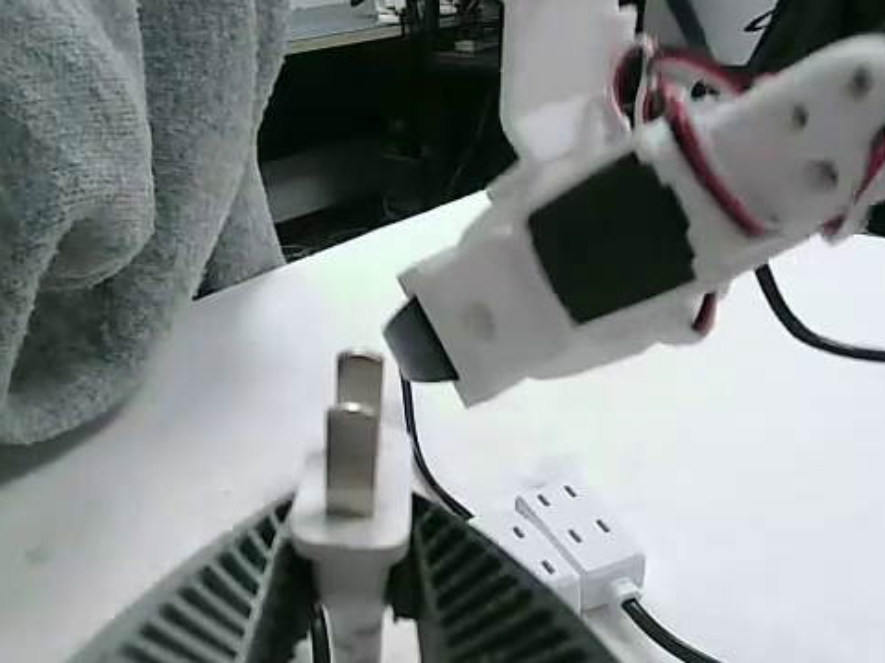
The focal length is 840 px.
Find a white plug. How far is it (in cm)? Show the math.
Pixel: (353, 501)
Endpoints: (293, 507), (410, 534)
Apparent size = √((410 - 293)² + (534 - 507)²) = 120 px
Physical size ≈ 1.7 cm
Distance = focal length × physical size / apparent size = 840 × 1.7 / 120 = 11.9 cm
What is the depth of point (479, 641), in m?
0.097
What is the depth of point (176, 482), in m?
0.327
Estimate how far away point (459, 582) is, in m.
0.107
